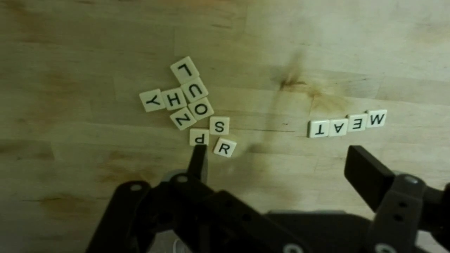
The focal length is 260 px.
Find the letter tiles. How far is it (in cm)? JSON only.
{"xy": [201, 108], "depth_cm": 23.6}
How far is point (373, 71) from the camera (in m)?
0.234
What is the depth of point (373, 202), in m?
0.131
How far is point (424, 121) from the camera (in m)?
0.263
